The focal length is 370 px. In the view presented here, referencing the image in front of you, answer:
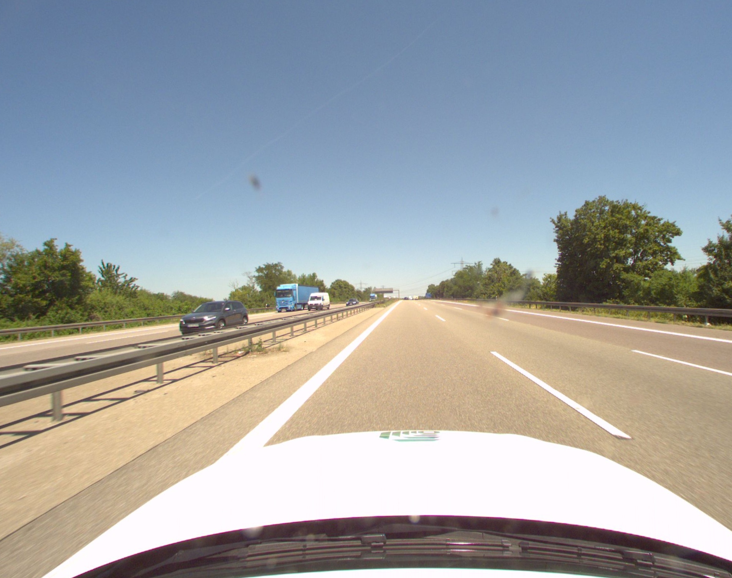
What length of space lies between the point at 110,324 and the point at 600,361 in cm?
3321

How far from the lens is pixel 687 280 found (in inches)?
891

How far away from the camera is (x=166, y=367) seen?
29.8 ft

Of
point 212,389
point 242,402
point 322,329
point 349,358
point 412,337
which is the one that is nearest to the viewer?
point 242,402

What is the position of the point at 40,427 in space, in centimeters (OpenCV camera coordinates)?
(-397, 169, 504)

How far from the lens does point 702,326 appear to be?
14384mm

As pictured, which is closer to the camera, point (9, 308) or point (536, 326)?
point (536, 326)

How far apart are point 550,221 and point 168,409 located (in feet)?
124

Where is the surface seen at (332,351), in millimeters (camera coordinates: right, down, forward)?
(-867, 1707, 10450)

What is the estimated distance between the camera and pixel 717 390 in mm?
5142

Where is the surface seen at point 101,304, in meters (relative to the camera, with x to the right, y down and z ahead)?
(-24.44, 1.43, 37.64)

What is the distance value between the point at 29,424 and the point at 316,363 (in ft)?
15.2

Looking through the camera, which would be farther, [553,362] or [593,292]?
[593,292]

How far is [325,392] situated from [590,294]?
32505mm

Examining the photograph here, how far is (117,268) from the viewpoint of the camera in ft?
146

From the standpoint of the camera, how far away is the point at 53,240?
101 ft

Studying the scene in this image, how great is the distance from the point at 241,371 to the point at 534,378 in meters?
5.80

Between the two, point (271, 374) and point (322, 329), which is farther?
point (322, 329)

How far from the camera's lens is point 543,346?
33.0ft

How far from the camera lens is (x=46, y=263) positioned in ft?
96.2

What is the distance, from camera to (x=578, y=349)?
9.54 meters

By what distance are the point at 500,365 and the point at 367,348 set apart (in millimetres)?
4323

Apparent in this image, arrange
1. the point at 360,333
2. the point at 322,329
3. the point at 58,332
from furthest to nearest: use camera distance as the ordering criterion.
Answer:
the point at 58,332
the point at 322,329
the point at 360,333
